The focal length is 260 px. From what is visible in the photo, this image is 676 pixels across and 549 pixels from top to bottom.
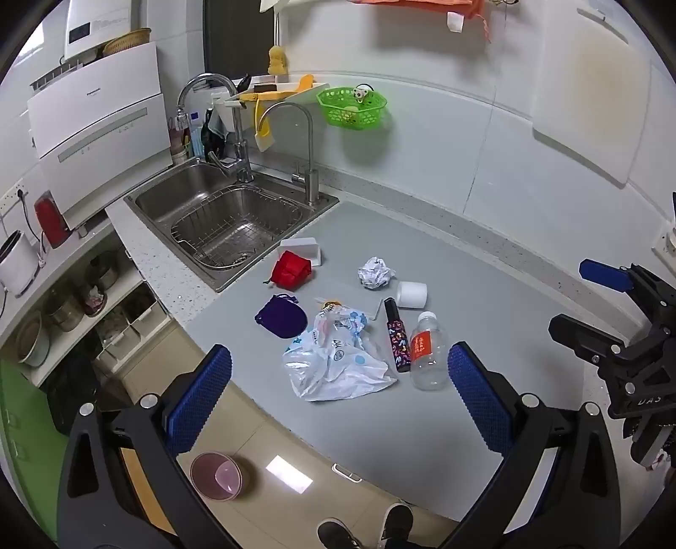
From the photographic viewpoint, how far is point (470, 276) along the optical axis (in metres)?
0.498

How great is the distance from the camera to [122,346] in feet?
3.251

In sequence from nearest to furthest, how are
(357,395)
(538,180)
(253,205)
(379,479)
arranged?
(379,479) → (357,395) → (538,180) → (253,205)

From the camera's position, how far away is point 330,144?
0.648m

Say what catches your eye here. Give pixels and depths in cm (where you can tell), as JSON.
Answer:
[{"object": "speckled countertop", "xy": [423, 211], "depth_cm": 60.1}, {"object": "stainless double sink", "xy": [228, 220], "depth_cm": 77.3}, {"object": "white countertop dishwasher", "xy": [97, 135]}, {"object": "green basket", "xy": [353, 107], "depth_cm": 47.1}]

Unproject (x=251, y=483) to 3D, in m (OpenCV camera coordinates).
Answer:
(-0.362, 0.879, 0.779)

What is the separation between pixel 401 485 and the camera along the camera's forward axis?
0.240 m

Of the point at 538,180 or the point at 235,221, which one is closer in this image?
the point at 538,180

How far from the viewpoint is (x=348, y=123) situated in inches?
19.14

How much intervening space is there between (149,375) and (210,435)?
0.509 metres

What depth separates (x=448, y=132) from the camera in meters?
0.454

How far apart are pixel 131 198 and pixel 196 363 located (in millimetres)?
868

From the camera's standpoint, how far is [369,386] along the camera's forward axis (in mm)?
333

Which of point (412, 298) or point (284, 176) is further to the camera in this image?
point (284, 176)

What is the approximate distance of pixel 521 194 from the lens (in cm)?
42.7

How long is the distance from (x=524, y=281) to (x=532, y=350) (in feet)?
0.617

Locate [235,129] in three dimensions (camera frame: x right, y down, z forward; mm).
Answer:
(-300, -426, 638)

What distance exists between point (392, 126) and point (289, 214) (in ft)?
1.146
